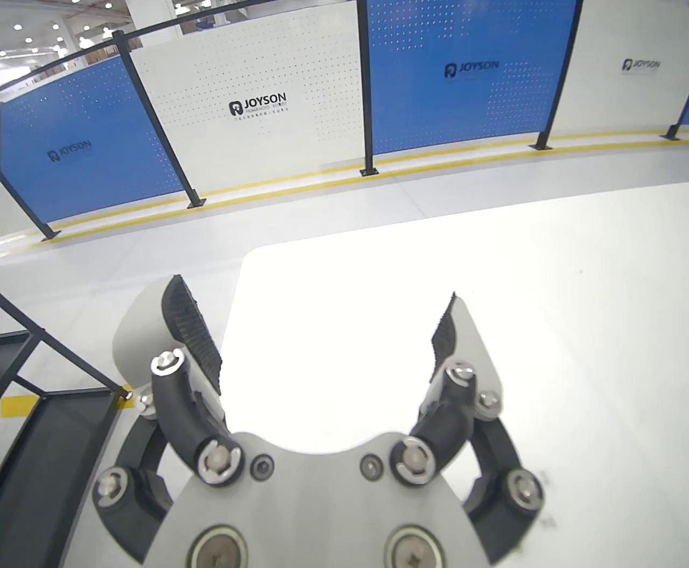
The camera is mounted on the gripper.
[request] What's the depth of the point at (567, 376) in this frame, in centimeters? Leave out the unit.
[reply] 21
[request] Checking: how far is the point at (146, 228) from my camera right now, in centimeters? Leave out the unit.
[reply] 199
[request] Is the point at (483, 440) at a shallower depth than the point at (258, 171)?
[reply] yes
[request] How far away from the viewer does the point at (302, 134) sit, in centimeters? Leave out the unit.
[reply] 183
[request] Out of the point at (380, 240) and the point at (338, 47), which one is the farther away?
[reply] point at (338, 47)
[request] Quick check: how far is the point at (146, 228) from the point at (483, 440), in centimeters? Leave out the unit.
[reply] 247
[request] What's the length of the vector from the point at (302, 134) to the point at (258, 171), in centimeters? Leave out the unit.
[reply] 44
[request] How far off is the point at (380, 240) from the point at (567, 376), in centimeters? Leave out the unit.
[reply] 27
